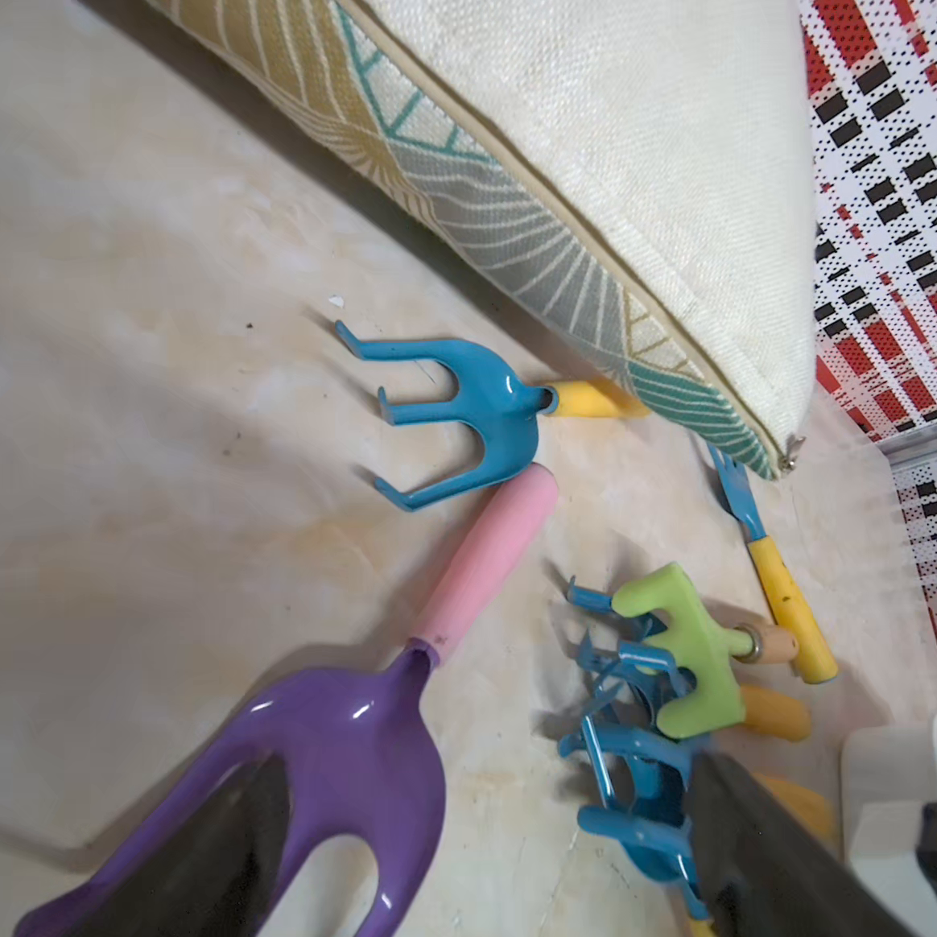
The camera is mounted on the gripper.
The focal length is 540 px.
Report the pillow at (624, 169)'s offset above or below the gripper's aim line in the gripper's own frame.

up 0.092 m

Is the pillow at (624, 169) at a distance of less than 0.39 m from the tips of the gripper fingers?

yep

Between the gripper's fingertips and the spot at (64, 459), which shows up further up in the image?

the spot at (64, 459)

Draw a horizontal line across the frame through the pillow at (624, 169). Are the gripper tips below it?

yep

